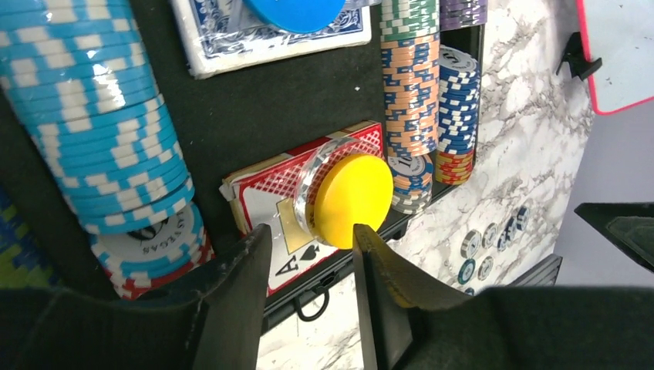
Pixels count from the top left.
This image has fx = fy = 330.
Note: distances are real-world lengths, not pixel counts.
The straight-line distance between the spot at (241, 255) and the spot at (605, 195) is 33.5 inches.
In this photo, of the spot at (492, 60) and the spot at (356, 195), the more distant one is the spot at (492, 60).
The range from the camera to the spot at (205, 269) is 3.6 inches.
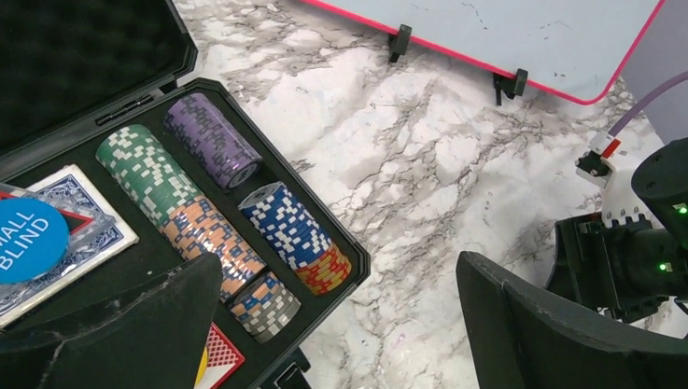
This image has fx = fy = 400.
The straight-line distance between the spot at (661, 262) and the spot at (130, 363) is 14.4 inches.
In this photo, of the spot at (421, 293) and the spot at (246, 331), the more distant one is the spot at (421, 293).
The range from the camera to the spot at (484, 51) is 18.5 inches.
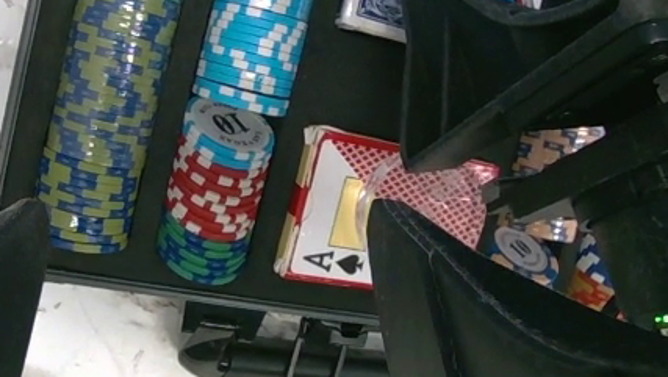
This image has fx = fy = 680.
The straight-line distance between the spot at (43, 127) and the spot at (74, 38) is 1.4 inches.
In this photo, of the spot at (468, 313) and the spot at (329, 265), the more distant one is the spot at (329, 265).
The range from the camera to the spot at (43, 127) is 9.7 inches.
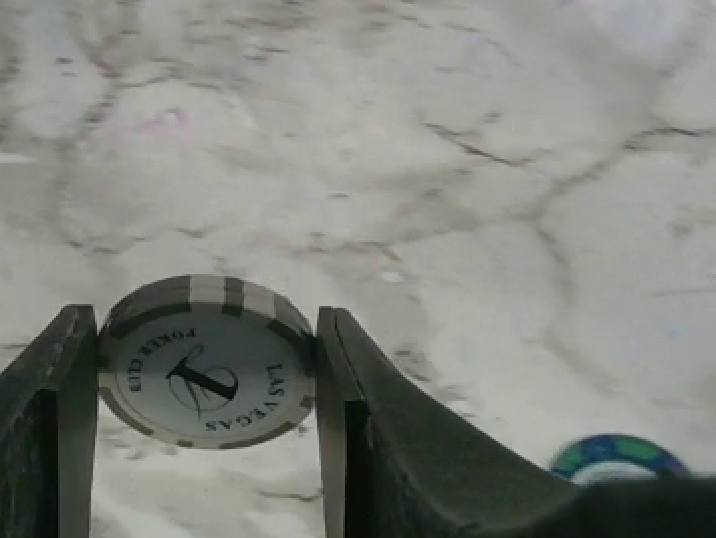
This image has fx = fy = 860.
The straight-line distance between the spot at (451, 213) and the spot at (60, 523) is 6.1 inches.
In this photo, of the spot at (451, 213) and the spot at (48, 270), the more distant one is the spot at (48, 270).
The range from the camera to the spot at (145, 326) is 5.5 inches.
